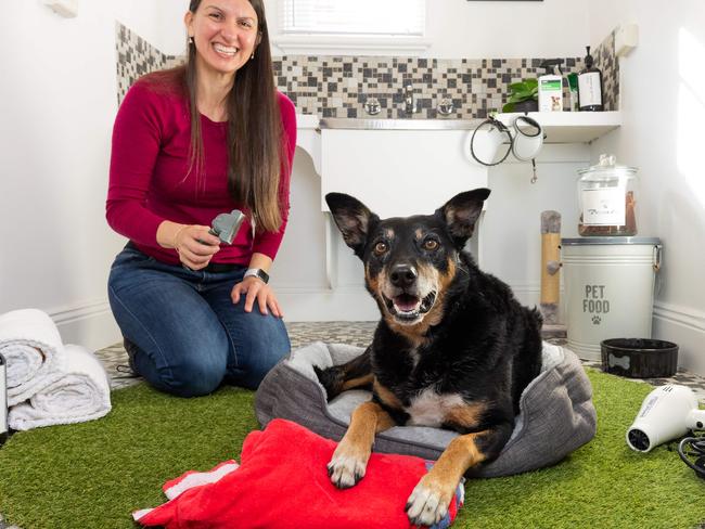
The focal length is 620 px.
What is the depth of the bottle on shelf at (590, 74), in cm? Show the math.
Endpoints: (589, 46), (591, 111)
True span ≈ 36.7 cm
Span in pixels = √((591 − 589)² + (111 − 46)²) = 65 px
Distance = focal length × true span ÷ span in pixels = 620 × 36.7 ÷ 65 = 350.1 cm
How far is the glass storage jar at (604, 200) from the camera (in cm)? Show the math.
Endpoints: (606, 154), (606, 236)
True span ≈ 38.2 cm
Span in pixels = 236 − 154 = 82 px
Distance = focal length × true span ÷ span in pixels = 620 × 38.2 ÷ 82 = 288.8 cm
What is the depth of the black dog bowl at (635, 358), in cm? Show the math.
Endpoints: (601, 358), (678, 358)
True span ≈ 29.4 cm
Span in pixels = 678 − 601 = 77 px
Distance = focal length × true span ÷ span in pixels = 620 × 29.4 ÷ 77 = 236.7 cm
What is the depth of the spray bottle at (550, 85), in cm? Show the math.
Endpoints: (550, 59), (550, 111)
True span ≈ 29.4 cm
Span in pixels = 111 − 59 = 52 px
Distance = focal length × true span ÷ span in pixels = 620 × 29.4 ÷ 52 = 350.5 cm
